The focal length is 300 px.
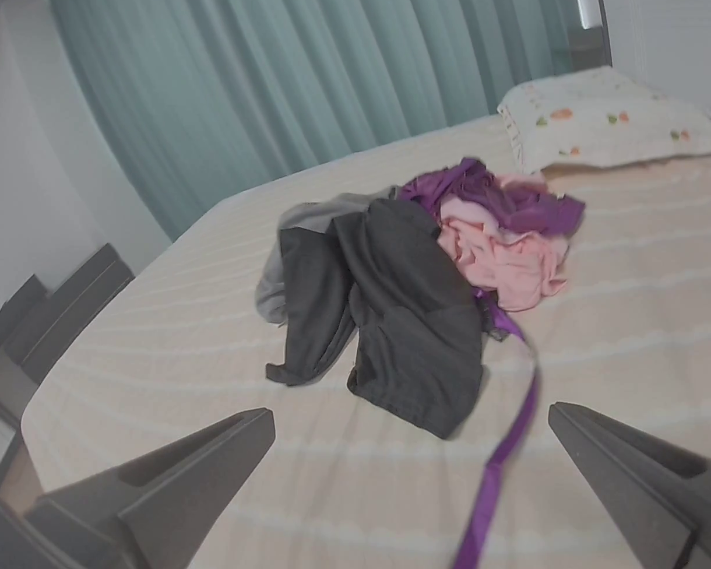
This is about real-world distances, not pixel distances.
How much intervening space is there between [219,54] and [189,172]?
92.6cm

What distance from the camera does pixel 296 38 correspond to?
1229 millimetres

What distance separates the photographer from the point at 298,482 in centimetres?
27.1

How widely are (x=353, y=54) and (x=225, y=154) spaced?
3.526 ft

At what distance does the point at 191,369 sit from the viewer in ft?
1.62

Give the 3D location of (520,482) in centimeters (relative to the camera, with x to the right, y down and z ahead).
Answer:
(11.9, 15.4, 18.6)

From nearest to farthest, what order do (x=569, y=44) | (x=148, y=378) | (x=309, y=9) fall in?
(x=148, y=378) < (x=569, y=44) < (x=309, y=9)

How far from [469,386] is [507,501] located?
104 millimetres

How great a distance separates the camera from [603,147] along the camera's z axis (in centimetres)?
39.7

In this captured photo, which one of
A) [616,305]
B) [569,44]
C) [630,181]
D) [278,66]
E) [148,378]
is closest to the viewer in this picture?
[616,305]

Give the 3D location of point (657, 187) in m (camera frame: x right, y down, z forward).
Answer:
(0.481, -0.151, 0.322)

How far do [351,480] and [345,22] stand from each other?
1.64 meters

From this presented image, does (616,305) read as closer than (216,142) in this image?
Yes

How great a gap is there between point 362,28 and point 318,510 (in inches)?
64.28

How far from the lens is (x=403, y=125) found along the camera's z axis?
138.9 centimetres

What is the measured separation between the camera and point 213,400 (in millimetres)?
412

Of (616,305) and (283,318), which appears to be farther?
(283,318)

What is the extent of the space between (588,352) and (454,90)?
54.88 inches

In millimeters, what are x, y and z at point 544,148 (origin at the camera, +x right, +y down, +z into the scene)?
(344, -252, 457)

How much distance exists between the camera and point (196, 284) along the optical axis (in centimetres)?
78.7

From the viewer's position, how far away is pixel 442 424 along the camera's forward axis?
0.818ft

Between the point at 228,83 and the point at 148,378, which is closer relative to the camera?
the point at 148,378

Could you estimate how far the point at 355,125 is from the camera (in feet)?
4.81
